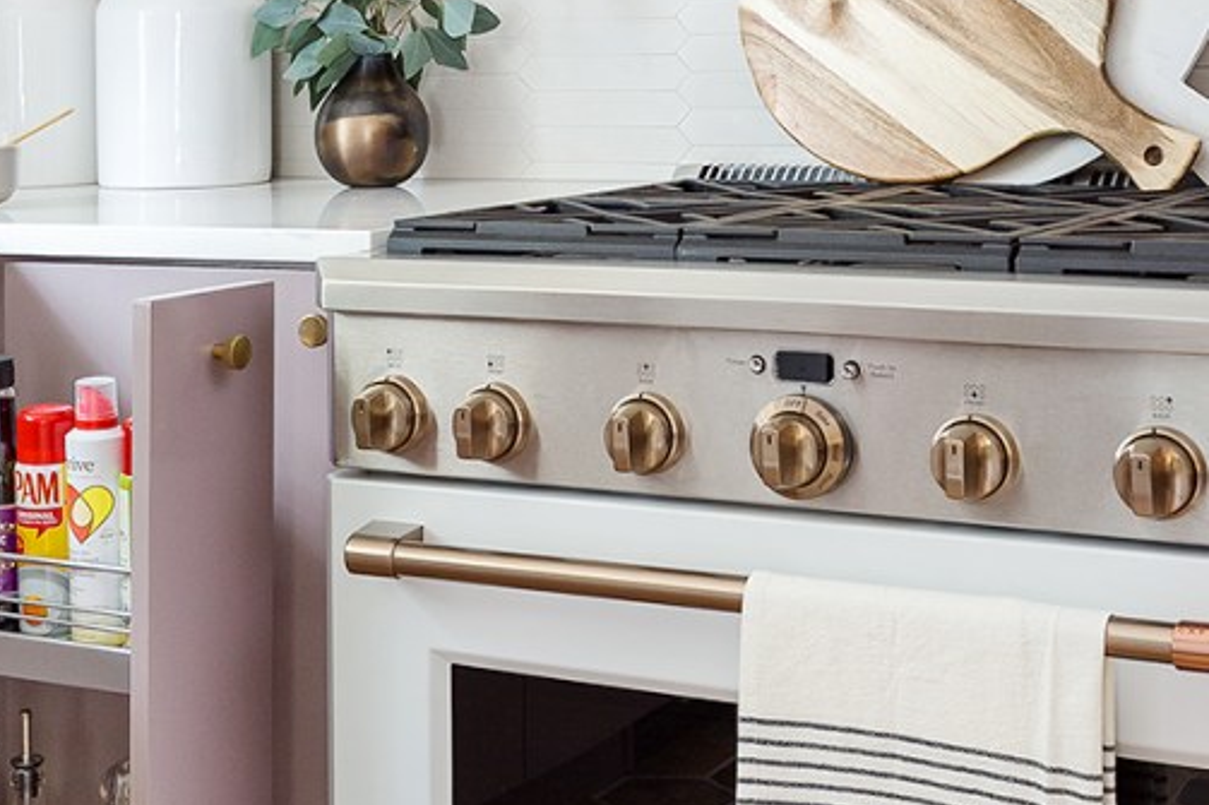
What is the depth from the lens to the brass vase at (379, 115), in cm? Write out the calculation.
Edges: (373, 56), (373, 189)
Actual size across the line of sight ≈ 14.0 cm
Apparent size = 189 − 56 = 133 px
Focal length ≈ 2420 px
Depth = focal length × actual size ÷ apparent size = 2420 × 14.0 ÷ 133 = 254.7 cm
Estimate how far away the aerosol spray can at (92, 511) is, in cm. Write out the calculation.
Edges: (97, 377), (95, 644)
Actual size across the line of sight ≈ 22.8 cm
Apparent size = √((97 − 95)² + (644 − 377)²) = 267 px
Depth = focal length × actual size ÷ apparent size = 2420 × 22.8 ÷ 267 = 206.7 cm
